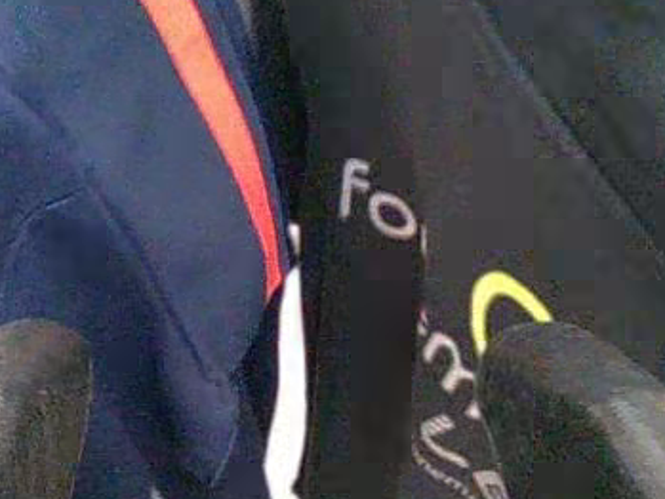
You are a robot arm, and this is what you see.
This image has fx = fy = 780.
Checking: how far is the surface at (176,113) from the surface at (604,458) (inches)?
5.9
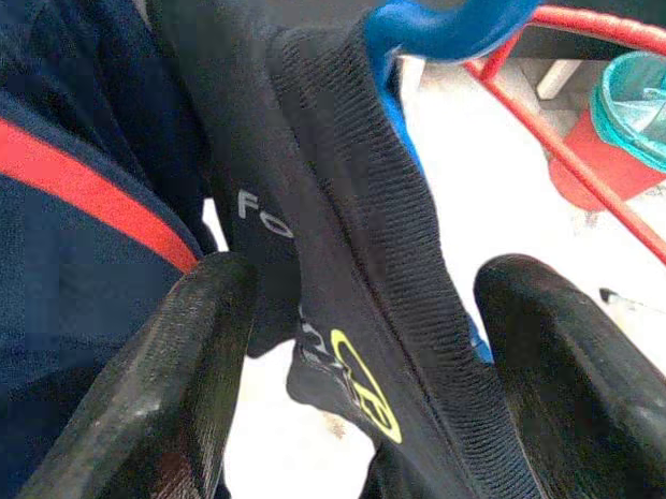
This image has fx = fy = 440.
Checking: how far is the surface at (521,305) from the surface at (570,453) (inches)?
1.0
